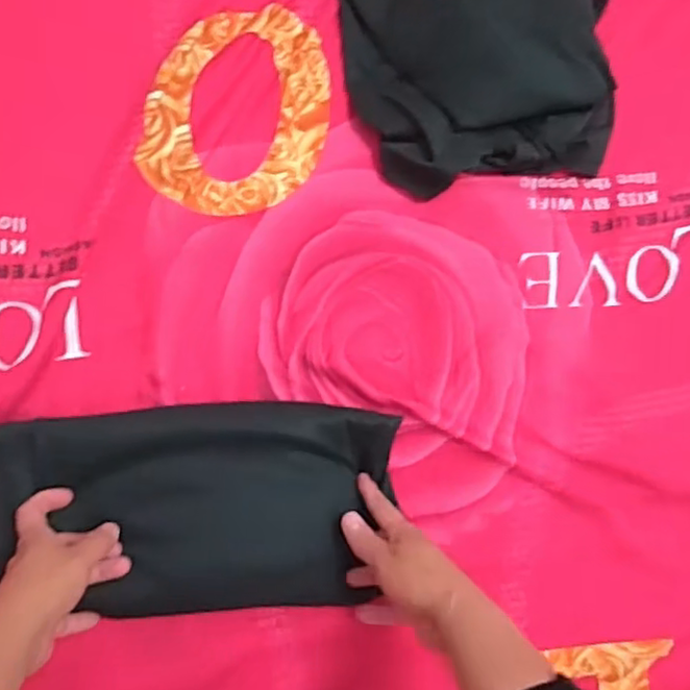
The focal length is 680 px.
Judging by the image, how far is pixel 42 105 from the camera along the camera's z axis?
1.818 ft

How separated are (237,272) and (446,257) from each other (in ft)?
0.616

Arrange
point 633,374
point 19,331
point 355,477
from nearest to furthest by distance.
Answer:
point 19,331, point 355,477, point 633,374

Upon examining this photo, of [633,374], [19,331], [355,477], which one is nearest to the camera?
[19,331]

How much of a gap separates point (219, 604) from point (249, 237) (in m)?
0.304

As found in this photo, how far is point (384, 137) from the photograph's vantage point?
1.933ft

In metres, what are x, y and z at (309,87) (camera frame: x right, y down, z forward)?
(-0.032, -0.223, 0.595)

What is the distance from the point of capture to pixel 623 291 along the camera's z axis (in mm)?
649

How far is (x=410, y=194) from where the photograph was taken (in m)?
0.609

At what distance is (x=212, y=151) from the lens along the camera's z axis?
562mm

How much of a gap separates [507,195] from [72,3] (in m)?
0.409

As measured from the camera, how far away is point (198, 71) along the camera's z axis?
0.576 m

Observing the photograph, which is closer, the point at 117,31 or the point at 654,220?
the point at 117,31

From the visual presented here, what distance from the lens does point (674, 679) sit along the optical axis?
2.119ft

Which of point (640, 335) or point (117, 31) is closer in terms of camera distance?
point (117, 31)

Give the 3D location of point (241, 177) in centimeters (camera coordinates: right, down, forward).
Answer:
(-8.8, -14.1, 57.4)

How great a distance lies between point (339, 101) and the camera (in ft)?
1.972

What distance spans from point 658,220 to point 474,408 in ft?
0.823

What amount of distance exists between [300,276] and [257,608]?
27.8 cm

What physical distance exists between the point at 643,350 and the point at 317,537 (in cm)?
34.3

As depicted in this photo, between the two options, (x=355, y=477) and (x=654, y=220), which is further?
(x=654, y=220)

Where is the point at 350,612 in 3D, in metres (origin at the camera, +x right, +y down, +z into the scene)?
(0.004, 0.221, 0.564)

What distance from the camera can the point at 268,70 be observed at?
58.0 cm
